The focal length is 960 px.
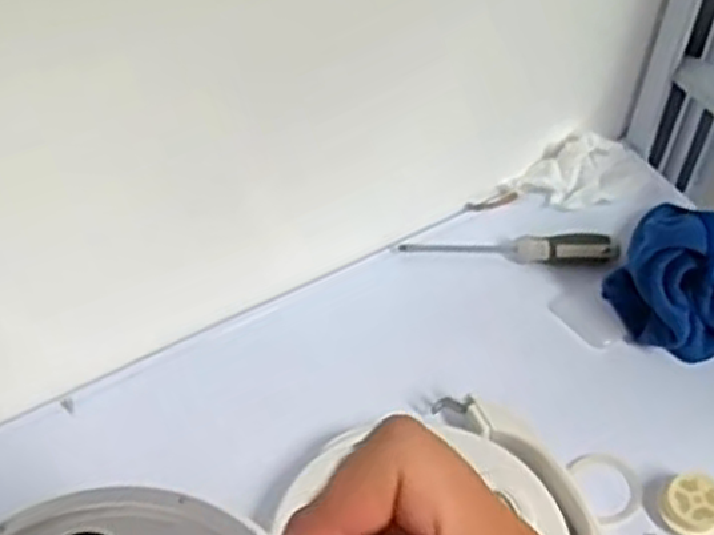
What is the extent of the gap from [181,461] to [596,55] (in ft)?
1.627

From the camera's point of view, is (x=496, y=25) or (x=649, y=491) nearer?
(x=649, y=491)

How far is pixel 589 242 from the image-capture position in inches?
32.54

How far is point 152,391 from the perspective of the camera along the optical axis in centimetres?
76.4

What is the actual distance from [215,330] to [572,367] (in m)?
0.301

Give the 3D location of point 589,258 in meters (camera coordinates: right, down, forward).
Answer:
(0.202, -0.007, 0.827)

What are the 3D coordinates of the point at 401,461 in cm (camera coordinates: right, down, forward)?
(1.1, 4.8, 23.7)

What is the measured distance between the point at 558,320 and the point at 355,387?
7.08 inches

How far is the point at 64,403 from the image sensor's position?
736 mm

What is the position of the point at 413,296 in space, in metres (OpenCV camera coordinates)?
(0.049, 0.025, 0.827)

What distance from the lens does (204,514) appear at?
1.533 ft

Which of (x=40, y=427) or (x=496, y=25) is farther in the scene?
(x=496, y=25)

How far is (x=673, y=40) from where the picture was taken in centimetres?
84.8

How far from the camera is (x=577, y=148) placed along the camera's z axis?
888 mm

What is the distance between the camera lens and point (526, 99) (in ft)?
2.848

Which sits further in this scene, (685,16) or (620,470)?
(685,16)

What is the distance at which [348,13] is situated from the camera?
0.847 metres

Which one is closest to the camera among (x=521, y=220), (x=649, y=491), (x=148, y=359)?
(x=649, y=491)

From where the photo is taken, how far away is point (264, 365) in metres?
0.797

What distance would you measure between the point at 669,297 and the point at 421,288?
0.209 metres

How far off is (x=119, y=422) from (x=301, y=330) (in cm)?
16.8

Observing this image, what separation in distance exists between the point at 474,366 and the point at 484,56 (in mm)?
270

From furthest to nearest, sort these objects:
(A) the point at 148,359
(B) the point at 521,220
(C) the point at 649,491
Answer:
1. (B) the point at 521,220
2. (A) the point at 148,359
3. (C) the point at 649,491
